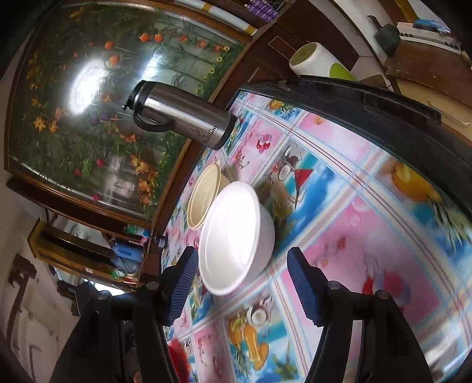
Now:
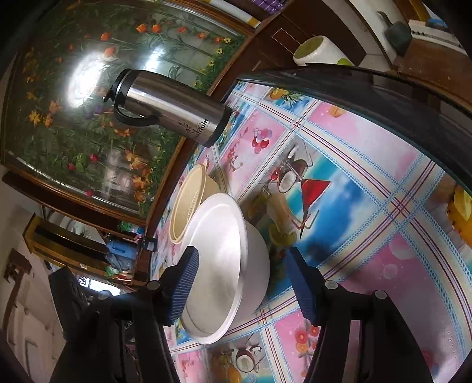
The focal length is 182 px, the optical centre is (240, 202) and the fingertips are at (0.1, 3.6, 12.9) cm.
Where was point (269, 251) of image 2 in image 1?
[274, 222]
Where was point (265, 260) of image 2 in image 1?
[271, 229]
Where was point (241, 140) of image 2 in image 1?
[246, 143]
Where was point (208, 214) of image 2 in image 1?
[226, 200]
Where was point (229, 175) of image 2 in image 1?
[238, 172]
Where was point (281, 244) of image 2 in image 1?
[282, 215]
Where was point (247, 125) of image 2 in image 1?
[251, 131]
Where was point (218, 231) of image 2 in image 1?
[236, 209]
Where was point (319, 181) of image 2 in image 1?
[306, 169]
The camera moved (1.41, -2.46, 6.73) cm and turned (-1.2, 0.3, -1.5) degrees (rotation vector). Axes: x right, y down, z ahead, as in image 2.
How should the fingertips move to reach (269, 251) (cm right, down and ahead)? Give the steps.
Match in image 1: (274, 222)
Lens distortion: small
With the camera's turn undone = (274, 222) rotated by (1.2, -0.3, 1.5) degrees = (272, 219)
Parallax in y = 219 - 251 = -32 px
Pixels from centre = 219 - 202 = 17 px
Depth = (focal length * move down - pixels from centre * move ahead) / parallax = (182 * (-2.46) - 17 * 6.73) / (-32) = (-447.72 - 114.41) / (-32) = -562.13 / (-32) = 17.6 cm
Right of the camera: about 2.8 cm
Down from the camera: about 4.9 cm
From the fingertips = (right, down, depth) - fingertips = (2.8, 4.9, 17.6) - (0.1, 3.6, 12.9) = (2.7, 1.3, 4.7) cm
Between the fingers? no
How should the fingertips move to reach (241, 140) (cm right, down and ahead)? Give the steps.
Match in image 1: (246, 143)
Lens distortion: small
With the camera's turn undone = (246, 143) rotated by (1.2, -0.3, 1.5) degrees = (247, 139)
Parallax in x = 247 - 241 = 6 px, too small to triangulate
Depth by eye: about 30.5 cm
Right of the camera: about 0.1 cm
Down from the camera: about -10.9 cm
From the fingertips = (right, down, depth) - fingertips = (0.1, -10.9, 30.5) - (0.1, 3.6, 12.9) = (0.0, -14.5, 17.6) cm
Between the fingers? no
